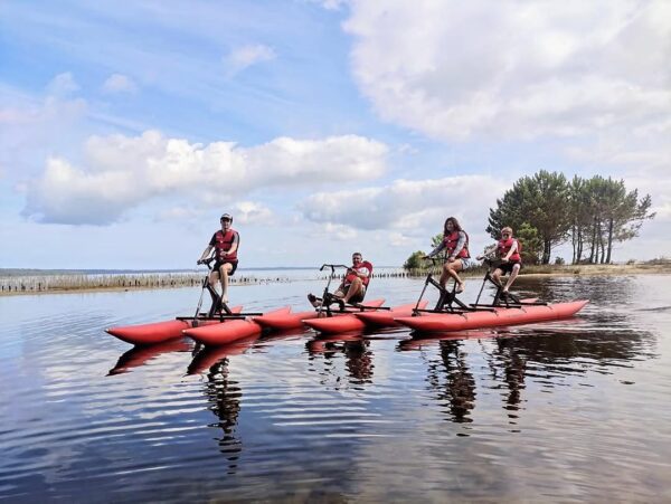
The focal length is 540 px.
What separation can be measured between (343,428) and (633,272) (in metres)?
72.1

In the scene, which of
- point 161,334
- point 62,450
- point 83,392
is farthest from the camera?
point 161,334

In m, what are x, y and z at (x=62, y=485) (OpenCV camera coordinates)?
(-2.87, 2.45, 5.62)

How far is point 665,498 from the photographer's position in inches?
194

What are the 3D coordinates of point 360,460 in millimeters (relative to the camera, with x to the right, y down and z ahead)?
(284, 2359, 6043)

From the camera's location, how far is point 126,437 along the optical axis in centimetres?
712

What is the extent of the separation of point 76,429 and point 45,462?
127 centimetres

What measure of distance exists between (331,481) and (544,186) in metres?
78.1

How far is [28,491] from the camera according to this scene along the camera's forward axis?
5.48m

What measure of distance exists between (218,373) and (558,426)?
6.74 m

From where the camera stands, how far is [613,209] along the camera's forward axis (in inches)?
3054

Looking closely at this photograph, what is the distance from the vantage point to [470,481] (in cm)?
544

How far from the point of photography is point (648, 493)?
5055 millimetres

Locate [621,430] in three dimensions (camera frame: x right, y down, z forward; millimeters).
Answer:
(3630, 2273, 6805)

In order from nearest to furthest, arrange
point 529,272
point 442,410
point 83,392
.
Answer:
1. point 442,410
2. point 83,392
3. point 529,272

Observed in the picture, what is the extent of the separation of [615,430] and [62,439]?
721 cm

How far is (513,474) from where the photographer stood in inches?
220

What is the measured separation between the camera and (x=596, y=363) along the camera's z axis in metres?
11.2

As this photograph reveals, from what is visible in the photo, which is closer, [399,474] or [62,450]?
[399,474]

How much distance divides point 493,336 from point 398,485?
423 inches

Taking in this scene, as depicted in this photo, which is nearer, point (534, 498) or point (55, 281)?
point (534, 498)

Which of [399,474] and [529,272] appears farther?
[529,272]

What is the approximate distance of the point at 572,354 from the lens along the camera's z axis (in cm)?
1230
